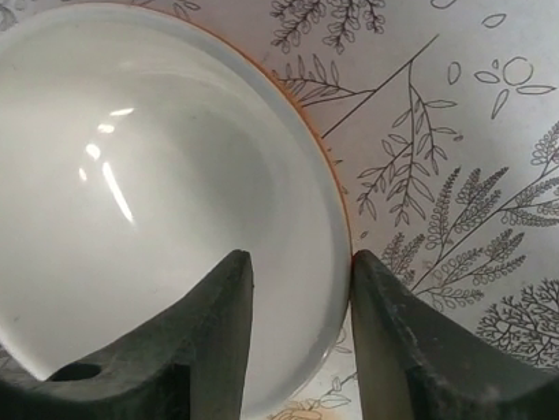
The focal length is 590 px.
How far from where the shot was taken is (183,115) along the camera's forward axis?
0.18 m

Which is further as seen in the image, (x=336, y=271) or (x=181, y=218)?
(x=181, y=218)

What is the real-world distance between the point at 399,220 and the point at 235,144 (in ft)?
0.19

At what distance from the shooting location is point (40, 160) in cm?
17.5

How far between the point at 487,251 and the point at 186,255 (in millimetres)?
98

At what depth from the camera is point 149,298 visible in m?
0.20

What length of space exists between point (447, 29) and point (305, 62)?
0.04 meters

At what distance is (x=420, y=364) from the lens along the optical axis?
0.08 meters

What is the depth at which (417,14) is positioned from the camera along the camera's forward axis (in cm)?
16.7

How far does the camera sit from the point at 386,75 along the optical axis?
176 millimetres

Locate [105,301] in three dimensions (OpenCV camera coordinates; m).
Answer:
(-0.055, 0.029, 0.189)

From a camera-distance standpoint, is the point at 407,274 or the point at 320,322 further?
the point at 407,274

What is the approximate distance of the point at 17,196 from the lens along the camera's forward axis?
0.17 metres

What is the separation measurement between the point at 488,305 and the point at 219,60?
11.8 centimetres

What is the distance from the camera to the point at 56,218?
184mm

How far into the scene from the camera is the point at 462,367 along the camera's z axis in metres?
0.08

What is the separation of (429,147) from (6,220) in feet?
0.42

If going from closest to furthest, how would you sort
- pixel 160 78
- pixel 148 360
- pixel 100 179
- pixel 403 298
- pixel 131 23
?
1. pixel 148 360
2. pixel 403 298
3. pixel 131 23
4. pixel 160 78
5. pixel 100 179

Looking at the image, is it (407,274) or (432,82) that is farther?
(407,274)

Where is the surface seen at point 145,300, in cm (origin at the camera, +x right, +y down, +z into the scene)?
(-4.3, 2.9, 19.5)

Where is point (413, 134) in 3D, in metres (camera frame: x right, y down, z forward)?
(0.041, -0.023, 0.180)

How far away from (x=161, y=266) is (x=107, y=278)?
0.058 ft

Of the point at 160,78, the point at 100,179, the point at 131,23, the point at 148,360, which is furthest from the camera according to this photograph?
the point at 100,179
